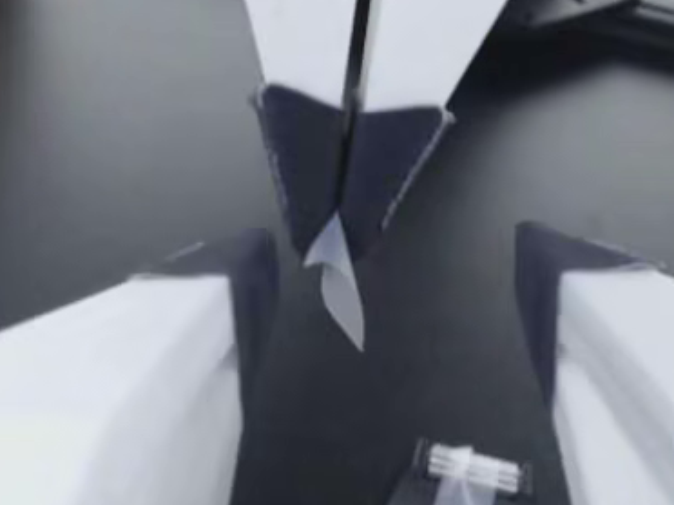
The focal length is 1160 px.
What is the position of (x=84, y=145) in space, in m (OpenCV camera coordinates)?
(-0.103, -0.044, 0.480)

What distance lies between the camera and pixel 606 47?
595 millimetres

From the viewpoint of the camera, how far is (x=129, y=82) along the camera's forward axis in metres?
0.51

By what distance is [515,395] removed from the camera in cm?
42.1

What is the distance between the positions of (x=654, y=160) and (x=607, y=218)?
5.5cm

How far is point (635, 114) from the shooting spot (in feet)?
1.82

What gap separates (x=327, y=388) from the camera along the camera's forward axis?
412 mm

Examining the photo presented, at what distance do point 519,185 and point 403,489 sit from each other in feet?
0.71

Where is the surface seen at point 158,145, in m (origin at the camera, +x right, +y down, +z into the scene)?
(-0.074, -0.045, 0.487)

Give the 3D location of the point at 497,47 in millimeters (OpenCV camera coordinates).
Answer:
(81, -104, 579)

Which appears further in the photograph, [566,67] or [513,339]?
[566,67]

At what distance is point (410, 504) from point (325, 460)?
0.254 feet

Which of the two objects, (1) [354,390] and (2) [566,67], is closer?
(1) [354,390]

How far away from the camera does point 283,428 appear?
39.7 centimetres

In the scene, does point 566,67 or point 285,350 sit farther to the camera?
point 566,67

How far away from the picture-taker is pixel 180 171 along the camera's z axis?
478 millimetres

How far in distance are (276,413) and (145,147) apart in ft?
0.47

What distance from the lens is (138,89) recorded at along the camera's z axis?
511 mm

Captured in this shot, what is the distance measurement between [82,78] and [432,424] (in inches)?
8.81

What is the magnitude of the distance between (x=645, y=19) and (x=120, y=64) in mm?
272

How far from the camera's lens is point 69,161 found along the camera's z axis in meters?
0.47
